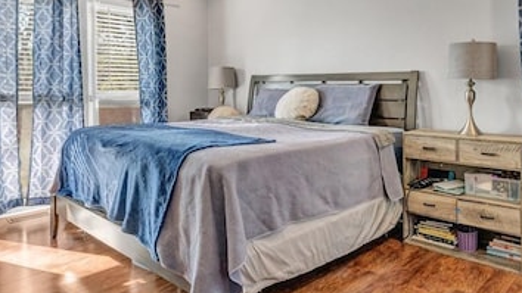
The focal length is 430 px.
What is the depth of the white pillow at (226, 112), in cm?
482.0
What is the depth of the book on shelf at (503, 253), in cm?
282.0
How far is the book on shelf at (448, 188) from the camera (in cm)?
309.2
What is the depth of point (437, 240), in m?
3.10
